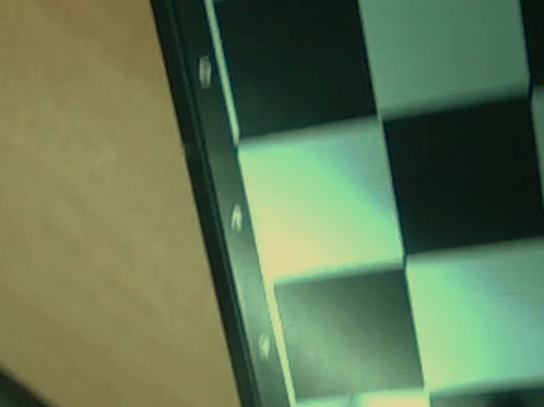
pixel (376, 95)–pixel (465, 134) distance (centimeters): 2.1
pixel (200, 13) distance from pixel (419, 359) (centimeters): 9.2
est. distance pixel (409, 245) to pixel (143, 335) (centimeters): 8.0
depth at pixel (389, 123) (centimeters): 15.5
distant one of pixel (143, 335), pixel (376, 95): pixel (143, 335)
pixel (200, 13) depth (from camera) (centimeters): 16.1
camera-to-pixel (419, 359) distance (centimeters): 16.4
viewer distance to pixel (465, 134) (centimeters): 15.2
